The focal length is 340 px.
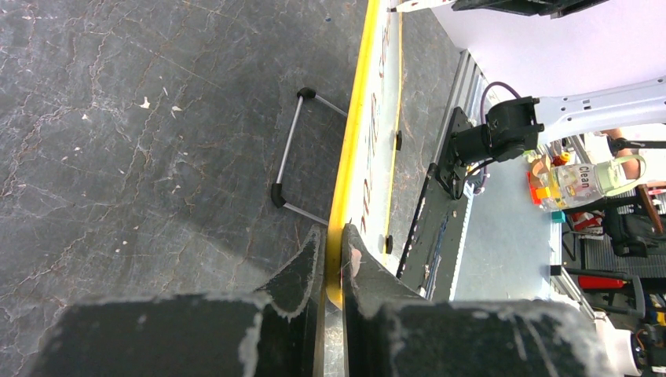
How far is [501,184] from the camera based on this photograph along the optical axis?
757 mm

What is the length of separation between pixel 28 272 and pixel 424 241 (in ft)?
1.464

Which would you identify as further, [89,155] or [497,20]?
[497,20]

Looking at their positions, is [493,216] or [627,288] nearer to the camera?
[493,216]

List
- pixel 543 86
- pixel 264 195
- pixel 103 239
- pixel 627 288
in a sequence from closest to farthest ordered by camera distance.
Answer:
pixel 103 239 → pixel 264 195 → pixel 543 86 → pixel 627 288

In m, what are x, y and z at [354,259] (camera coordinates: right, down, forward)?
(0.005, 0.021, 0.102)

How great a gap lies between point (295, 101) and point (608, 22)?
0.667 m

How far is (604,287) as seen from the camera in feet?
7.592

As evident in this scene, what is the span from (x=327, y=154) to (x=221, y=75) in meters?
0.147

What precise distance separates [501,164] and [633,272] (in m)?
2.379

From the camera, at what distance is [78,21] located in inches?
10.53

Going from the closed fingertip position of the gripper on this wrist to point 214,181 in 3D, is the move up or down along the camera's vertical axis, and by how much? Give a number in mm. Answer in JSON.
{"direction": "up", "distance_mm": 26}

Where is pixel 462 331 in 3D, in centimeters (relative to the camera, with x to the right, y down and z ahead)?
(1.2, 1.3, 3.2)

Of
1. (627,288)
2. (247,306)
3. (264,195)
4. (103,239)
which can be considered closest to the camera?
(247,306)

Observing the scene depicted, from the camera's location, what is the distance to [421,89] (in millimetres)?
612

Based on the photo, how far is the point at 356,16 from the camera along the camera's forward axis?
20.64 inches

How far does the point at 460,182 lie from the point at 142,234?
0.514 metres

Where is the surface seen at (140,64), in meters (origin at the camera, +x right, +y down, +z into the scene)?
(-0.172, -0.108, 0.292)

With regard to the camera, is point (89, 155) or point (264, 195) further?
point (264, 195)

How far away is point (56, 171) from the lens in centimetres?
23.8

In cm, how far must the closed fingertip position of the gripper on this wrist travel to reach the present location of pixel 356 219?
1.5

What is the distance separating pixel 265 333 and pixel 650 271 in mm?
3141

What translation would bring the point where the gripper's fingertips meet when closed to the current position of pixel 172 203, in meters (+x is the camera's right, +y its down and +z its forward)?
(-0.138, -0.007, 0.136)

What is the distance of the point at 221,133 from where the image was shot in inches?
12.95

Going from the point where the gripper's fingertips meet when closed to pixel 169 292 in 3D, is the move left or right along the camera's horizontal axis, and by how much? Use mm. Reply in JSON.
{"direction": "left", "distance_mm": 134}

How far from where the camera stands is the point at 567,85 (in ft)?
2.593

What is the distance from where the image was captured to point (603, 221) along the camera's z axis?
2607mm
